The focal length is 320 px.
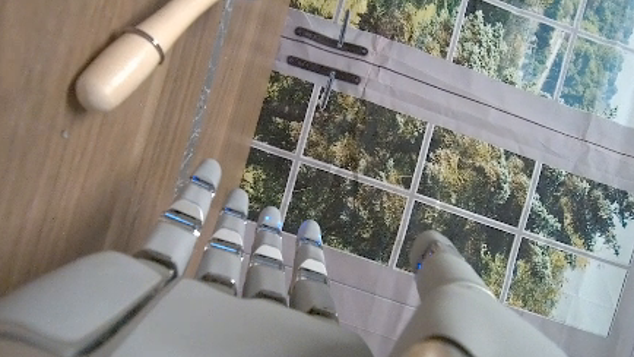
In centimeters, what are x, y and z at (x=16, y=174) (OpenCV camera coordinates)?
(-10.7, -0.1, 11.5)

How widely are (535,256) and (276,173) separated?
457 mm

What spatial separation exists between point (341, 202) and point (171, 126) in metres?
0.344

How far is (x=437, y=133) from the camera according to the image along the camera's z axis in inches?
21.91

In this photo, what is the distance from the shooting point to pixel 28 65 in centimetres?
11.3

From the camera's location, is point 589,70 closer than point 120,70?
No

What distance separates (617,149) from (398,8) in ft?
1.430

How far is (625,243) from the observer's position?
1.822ft

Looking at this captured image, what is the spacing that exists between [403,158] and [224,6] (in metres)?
0.360

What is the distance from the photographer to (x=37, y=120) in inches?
4.73

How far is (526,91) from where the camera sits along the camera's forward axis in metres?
0.577

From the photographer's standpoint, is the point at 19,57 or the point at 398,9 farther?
the point at 398,9

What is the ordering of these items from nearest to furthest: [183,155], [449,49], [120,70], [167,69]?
[120,70] → [167,69] → [183,155] → [449,49]

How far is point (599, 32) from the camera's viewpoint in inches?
23.40

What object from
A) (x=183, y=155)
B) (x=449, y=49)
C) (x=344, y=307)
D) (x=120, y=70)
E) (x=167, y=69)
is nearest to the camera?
(x=120, y=70)

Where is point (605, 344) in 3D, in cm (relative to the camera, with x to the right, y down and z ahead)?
(49.6, 26.4, 53.5)

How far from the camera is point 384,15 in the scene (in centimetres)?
57.6

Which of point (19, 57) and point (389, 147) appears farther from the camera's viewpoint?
point (389, 147)

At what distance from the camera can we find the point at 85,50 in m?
0.138

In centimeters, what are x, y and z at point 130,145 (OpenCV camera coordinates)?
(-10.5, -1.6, 18.6)

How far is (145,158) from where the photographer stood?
204mm

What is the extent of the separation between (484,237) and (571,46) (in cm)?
33.8

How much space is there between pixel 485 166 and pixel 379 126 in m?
0.191
